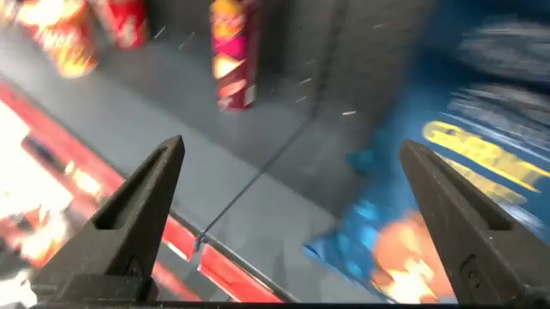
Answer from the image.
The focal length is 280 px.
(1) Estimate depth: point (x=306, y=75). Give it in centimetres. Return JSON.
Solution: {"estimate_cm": 47.0}
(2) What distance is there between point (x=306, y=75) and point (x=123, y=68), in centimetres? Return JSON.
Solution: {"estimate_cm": 35.8}
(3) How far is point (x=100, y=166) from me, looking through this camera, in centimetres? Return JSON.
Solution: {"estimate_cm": 39.7}
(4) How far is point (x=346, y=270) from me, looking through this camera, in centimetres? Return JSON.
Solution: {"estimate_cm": 31.0}
